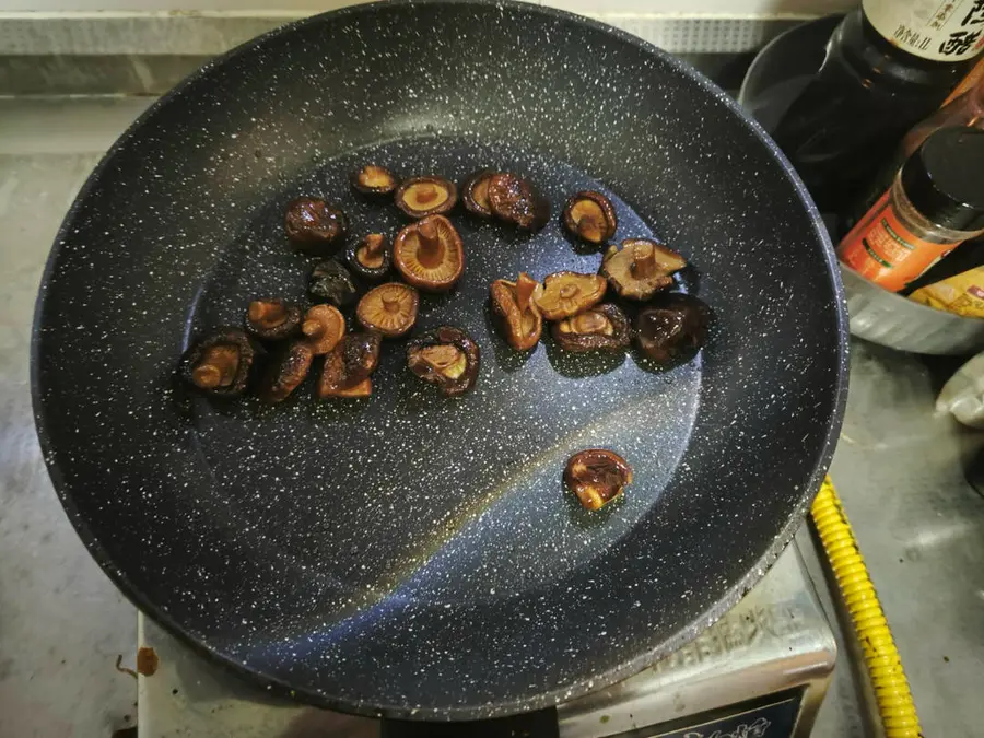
**Tell me the width of the brown mushroom cap near [640, 268] in the real world. In cm, please.**
3.7 cm

**Checking: how far is the brown mushroom cap near [640, 268] from my camera right now, in cm?**
41.9 cm

